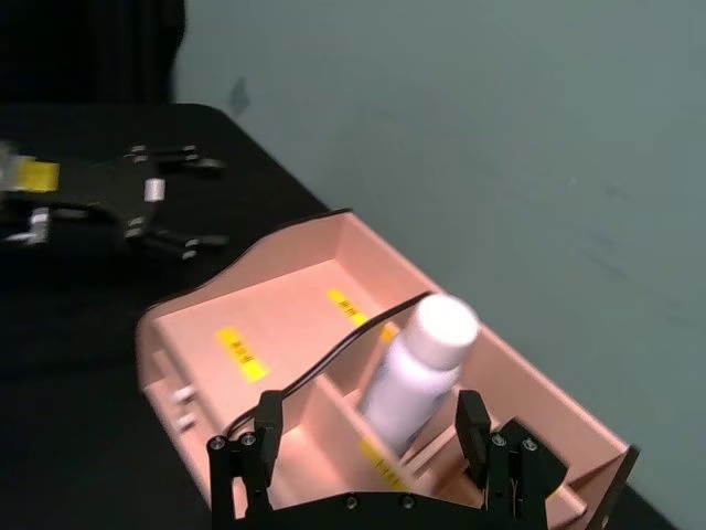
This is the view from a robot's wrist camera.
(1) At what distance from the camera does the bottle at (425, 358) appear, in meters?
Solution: approx. 0.229 meters
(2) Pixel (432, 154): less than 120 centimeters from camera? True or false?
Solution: true
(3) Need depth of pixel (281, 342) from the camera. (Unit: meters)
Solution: approx. 0.324 meters
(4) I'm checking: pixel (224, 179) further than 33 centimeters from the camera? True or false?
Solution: true
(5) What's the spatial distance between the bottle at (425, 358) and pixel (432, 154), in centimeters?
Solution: approx. 33.1 centimeters
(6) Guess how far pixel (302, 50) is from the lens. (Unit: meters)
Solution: approx. 0.623 meters
